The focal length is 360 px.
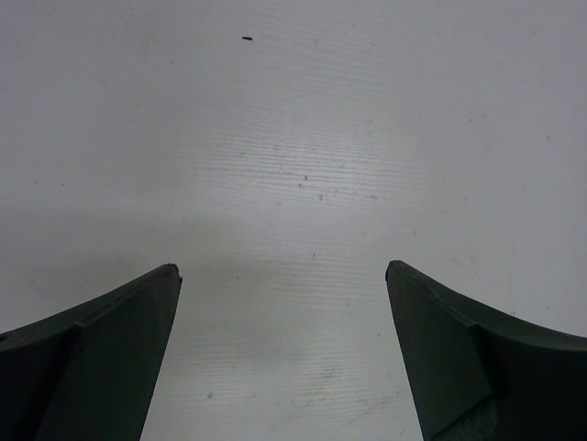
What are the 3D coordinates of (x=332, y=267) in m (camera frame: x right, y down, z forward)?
(0.029, 0.035, 0.283)

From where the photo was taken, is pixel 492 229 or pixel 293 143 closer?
pixel 293 143

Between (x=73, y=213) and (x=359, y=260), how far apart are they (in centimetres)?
20.8

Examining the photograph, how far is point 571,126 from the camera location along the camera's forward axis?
1.070 feet

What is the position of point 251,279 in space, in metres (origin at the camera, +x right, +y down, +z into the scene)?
(-0.032, 0.042, 0.269)

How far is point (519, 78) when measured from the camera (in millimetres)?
311

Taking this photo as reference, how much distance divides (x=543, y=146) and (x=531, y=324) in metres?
0.307

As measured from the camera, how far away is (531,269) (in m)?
0.325

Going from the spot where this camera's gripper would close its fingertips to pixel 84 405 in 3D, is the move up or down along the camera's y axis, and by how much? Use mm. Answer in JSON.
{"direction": "down", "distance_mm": 23}

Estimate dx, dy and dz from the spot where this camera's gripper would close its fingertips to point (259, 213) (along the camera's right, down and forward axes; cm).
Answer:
(-2.2, -2.6, 11.9)

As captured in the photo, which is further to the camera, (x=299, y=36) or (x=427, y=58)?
(x=427, y=58)

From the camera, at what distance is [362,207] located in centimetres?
28.6

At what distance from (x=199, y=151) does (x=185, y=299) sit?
0.347 ft

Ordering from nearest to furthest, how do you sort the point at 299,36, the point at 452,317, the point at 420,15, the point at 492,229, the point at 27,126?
the point at 452,317, the point at 27,126, the point at 299,36, the point at 420,15, the point at 492,229

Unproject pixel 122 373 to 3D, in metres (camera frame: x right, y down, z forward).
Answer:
(-0.048, 0.042, 0.100)

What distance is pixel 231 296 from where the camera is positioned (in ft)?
0.876

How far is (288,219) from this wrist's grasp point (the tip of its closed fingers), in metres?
0.126

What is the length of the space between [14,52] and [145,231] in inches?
5.43

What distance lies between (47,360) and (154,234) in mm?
190

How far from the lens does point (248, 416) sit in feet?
0.900

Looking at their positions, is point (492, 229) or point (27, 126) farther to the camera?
point (492, 229)

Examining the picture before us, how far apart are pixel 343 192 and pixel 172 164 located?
12.7 cm

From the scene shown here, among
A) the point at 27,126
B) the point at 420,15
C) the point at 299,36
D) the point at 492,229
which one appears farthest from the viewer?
the point at 492,229

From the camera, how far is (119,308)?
99mm

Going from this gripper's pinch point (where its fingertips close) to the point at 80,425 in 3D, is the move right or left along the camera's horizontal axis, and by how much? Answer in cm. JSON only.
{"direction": "left", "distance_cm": 4.3}

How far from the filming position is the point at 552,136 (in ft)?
1.057

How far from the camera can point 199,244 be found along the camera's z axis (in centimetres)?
26.0
